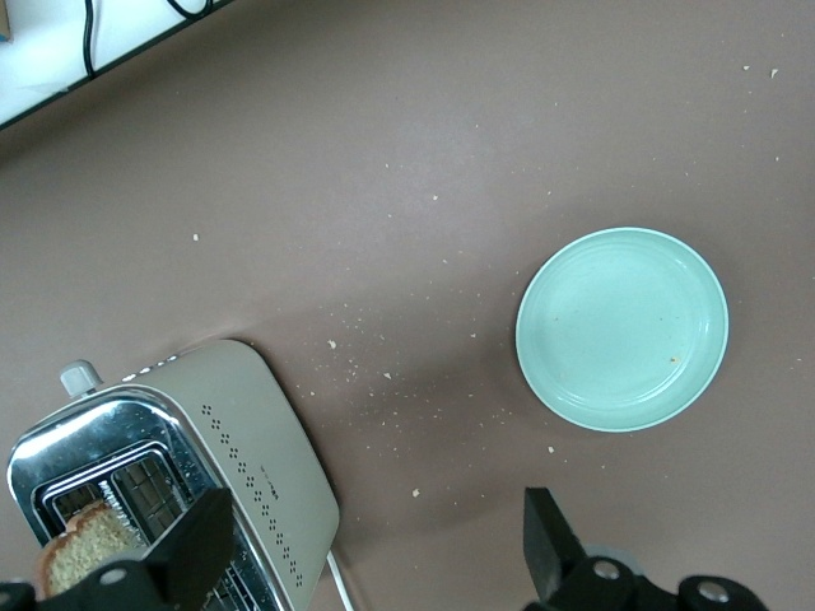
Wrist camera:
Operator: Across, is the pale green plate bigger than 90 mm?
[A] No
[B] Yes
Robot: [B]
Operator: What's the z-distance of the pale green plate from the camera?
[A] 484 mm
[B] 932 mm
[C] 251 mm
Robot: [A]
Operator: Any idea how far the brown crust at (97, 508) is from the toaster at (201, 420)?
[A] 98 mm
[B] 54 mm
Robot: [A]
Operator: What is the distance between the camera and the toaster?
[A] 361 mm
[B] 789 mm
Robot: [A]
